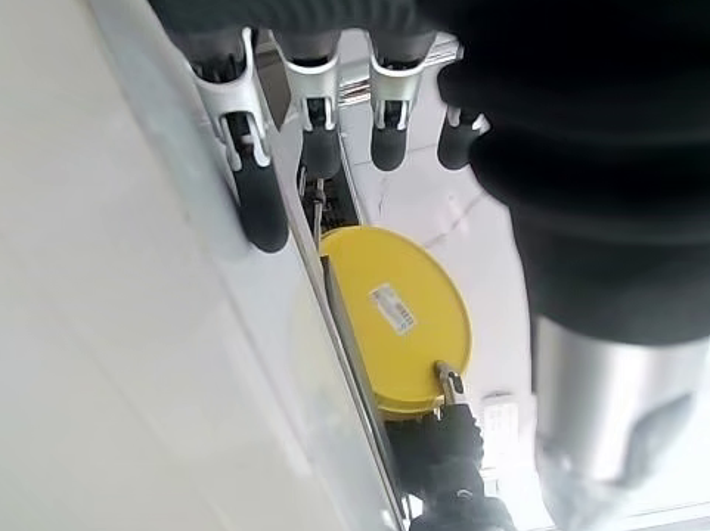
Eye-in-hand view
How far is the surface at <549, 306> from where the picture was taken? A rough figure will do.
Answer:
Roughly 6 centimetres
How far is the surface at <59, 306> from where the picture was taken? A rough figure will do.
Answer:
Roughly 8 centimetres
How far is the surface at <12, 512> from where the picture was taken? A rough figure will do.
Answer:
Roughly 8 centimetres
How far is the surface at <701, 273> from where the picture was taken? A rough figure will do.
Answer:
Roughly 5 centimetres
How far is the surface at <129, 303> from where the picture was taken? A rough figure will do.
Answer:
Roughly 10 centimetres
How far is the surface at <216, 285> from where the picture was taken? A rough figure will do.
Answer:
Roughly 12 centimetres
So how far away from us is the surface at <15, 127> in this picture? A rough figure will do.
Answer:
Roughly 8 centimetres
